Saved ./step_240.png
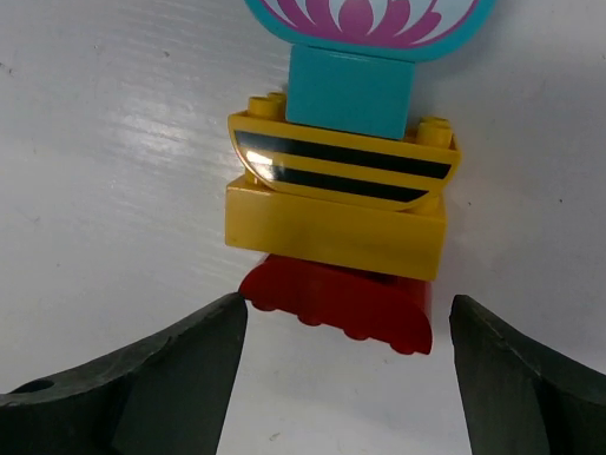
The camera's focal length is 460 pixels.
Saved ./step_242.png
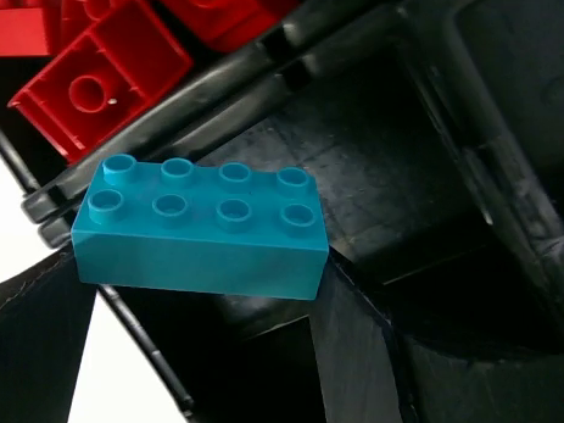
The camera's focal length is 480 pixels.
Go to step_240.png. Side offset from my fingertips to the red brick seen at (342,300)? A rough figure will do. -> 1 millimeter to the left to line up with the red brick seen at (342,300).
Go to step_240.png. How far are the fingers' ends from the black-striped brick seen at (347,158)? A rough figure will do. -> That's about 49 millimeters.
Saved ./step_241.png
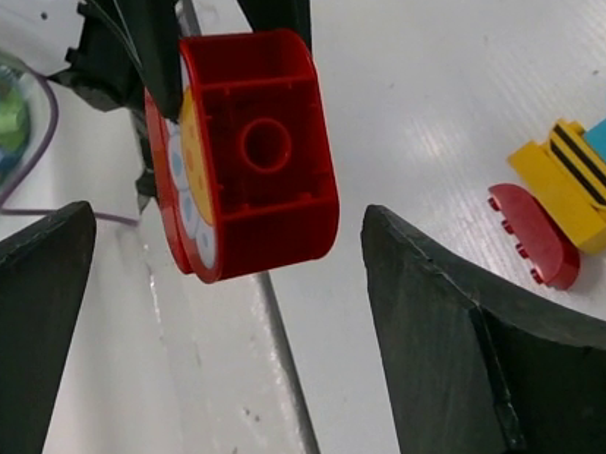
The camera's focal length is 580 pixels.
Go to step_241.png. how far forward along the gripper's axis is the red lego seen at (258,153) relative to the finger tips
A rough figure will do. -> Approx. 5 millimeters.
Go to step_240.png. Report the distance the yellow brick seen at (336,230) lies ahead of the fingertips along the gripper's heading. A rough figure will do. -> Approx. 8 millimeters.
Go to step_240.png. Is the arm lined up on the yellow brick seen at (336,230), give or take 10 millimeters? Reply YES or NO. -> NO
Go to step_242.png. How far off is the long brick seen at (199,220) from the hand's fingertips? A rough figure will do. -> It's 28 millimeters.
